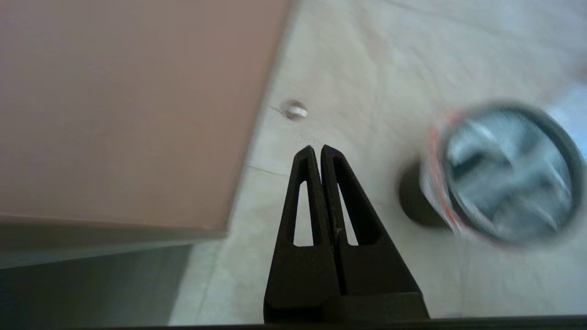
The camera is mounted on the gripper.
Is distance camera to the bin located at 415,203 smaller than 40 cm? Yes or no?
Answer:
no
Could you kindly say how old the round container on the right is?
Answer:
Sorry, the photo can't show its age.
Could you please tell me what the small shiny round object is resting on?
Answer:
It is resting on the pale, tile-like surface.
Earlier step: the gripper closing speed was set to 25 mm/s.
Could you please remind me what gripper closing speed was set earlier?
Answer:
It was 25 mm/s.
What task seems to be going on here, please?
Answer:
The gripper seems to be moving in to pick up the small shiny object, though the photo alone doesn't make this certain.
